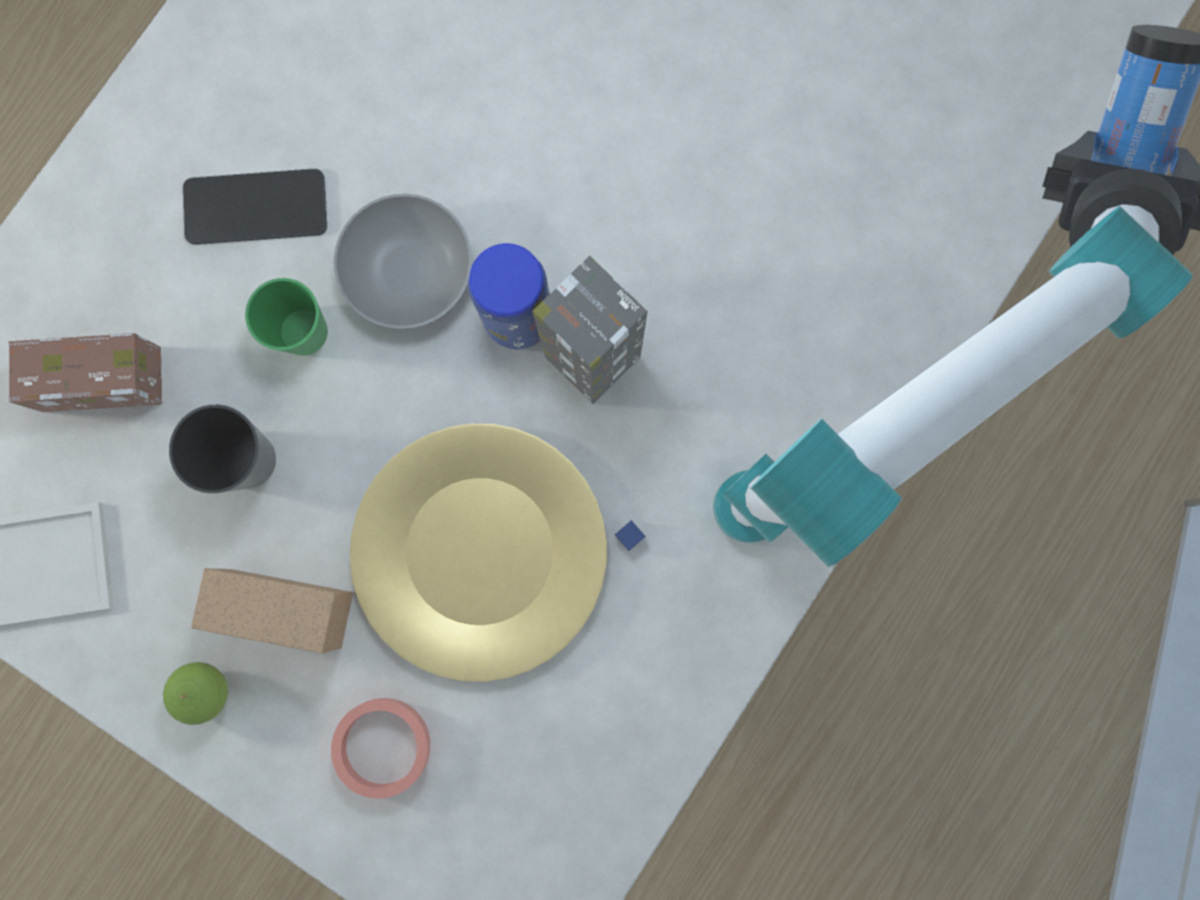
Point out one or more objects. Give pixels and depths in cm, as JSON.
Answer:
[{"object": "box", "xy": [85, 372], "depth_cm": 114.4}, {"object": "plate", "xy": [478, 552], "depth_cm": 118.8}]

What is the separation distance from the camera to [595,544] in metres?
1.176

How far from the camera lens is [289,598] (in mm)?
1105

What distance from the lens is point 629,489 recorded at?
1.198 m

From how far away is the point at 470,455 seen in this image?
1.192 m

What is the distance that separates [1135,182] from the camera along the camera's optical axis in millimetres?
761

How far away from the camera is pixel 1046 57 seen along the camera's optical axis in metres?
1.250

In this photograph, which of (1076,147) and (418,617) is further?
(418,617)

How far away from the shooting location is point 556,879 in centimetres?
115.4

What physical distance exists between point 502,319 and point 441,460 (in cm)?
18.8

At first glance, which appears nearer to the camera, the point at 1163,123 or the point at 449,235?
the point at 1163,123

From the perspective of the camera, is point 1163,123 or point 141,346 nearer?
point 1163,123

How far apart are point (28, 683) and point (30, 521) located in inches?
40.16

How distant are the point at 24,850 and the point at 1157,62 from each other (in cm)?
209.5

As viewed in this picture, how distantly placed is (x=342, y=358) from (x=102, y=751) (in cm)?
120.6

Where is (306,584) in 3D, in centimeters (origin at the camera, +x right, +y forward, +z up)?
(-29.7, 116.1, -13.6)

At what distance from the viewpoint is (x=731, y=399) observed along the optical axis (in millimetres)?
1209

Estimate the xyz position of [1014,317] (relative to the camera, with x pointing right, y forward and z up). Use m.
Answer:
(0.244, 0.676, 0.078)
